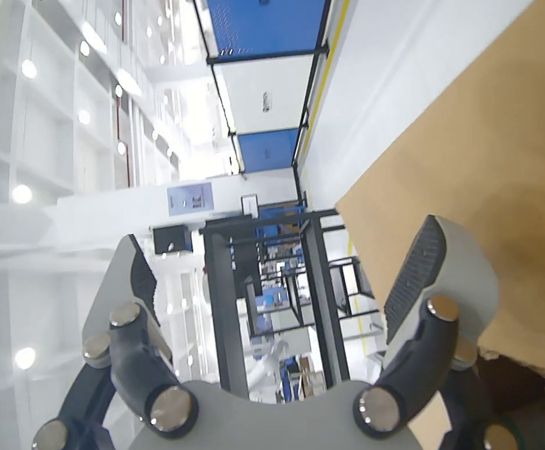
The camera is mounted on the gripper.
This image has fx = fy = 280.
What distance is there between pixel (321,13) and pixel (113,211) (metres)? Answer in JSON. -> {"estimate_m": 3.60}
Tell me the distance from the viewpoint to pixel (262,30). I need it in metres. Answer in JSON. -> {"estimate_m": 2.26}
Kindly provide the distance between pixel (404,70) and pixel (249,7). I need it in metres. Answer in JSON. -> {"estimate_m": 1.41}
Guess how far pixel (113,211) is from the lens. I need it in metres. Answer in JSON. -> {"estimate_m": 4.03}
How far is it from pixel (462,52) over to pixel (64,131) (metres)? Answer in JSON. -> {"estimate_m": 5.87}
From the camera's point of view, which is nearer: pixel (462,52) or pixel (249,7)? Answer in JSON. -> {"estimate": "pixel (462,52)"}
